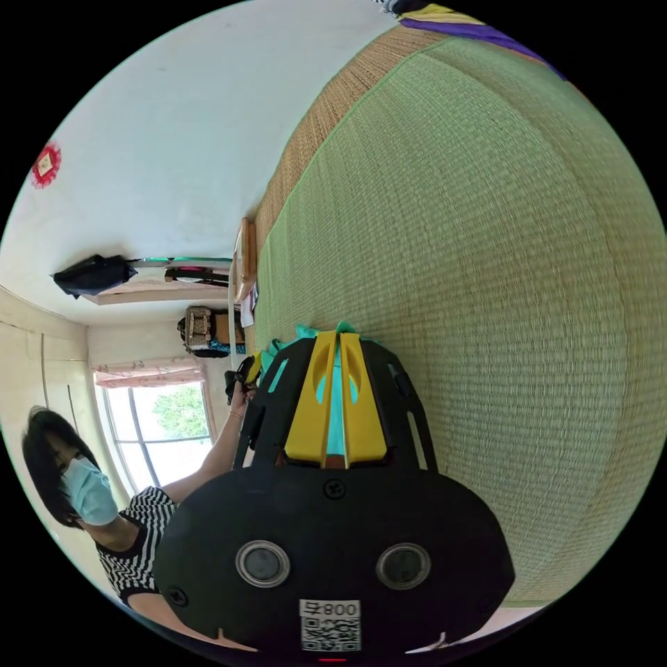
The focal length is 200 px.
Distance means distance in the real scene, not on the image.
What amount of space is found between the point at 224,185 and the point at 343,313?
892 mm

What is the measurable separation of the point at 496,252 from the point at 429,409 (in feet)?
0.536

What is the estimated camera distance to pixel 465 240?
142 mm

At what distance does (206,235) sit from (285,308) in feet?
3.143

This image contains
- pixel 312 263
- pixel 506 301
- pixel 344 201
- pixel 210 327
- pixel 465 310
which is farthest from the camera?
pixel 210 327

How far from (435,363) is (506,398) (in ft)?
0.250

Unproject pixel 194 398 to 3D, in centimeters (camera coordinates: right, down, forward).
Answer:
(-248.4, 106.7, 275.2)

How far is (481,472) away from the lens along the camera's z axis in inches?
5.09

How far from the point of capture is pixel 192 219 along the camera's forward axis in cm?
77.5

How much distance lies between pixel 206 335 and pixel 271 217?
2191mm

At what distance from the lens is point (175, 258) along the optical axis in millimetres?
1075

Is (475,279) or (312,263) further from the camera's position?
(312,263)

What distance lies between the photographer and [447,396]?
0.552 ft

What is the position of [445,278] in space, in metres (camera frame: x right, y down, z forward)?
(0.101, -0.055, 0.165)

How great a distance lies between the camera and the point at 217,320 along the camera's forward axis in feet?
7.903

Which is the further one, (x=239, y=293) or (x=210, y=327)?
(x=210, y=327)

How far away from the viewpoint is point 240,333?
8.257ft

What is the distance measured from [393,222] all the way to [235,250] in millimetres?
1250

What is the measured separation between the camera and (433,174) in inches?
5.94

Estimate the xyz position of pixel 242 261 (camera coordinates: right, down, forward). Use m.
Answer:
(-0.470, -0.364, 0.846)

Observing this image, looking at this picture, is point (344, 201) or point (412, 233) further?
point (344, 201)

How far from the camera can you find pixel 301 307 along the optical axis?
44.3 centimetres

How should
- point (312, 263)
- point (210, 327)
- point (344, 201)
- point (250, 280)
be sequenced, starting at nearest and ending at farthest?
point (344, 201), point (312, 263), point (250, 280), point (210, 327)
